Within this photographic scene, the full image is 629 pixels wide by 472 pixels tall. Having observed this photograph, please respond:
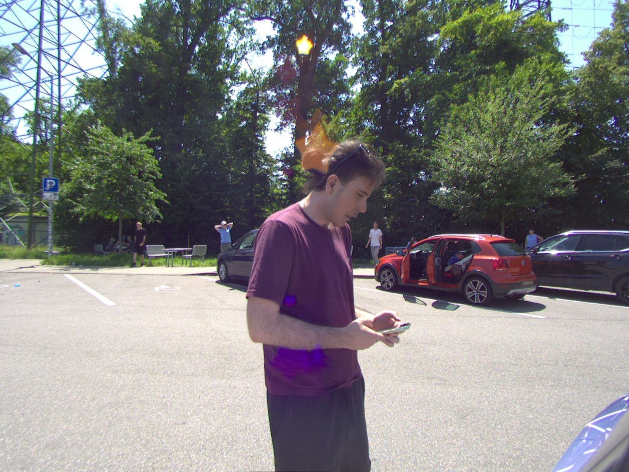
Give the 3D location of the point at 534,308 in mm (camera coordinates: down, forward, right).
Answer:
(1389, 8193, 4387)

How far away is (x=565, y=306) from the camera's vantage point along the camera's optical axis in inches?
330

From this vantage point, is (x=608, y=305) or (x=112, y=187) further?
(x=112, y=187)

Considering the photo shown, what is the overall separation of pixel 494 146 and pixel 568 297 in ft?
32.5

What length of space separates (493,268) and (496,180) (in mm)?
12065

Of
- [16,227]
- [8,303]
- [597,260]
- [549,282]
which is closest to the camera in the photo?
[8,303]

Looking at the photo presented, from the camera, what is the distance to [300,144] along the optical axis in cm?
147

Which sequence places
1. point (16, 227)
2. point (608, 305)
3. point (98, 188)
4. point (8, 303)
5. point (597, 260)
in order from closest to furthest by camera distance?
point (8, 303)
point (608, 305)
point (597, 260)
point (98, 188)
point (16, 227)

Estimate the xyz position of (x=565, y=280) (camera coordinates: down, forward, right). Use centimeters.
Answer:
(102, 990, 601)

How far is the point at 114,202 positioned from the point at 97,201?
76 cm

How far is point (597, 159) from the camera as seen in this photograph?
72.9ft

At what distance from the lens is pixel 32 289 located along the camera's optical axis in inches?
368

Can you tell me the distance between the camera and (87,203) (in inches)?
688

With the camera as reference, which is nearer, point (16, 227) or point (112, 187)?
point (112, 187)

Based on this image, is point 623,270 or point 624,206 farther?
point 624,206

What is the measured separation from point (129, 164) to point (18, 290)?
983 centimetres

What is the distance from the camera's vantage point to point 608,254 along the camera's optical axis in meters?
9.30

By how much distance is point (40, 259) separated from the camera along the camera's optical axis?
18.9 metres

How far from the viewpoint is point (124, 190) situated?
17318 mm

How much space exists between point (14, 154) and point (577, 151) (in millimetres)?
63716

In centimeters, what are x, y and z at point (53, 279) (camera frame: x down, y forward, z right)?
(127, 1130, -792)

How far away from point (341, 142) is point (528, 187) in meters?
17.4

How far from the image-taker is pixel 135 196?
17540 mm
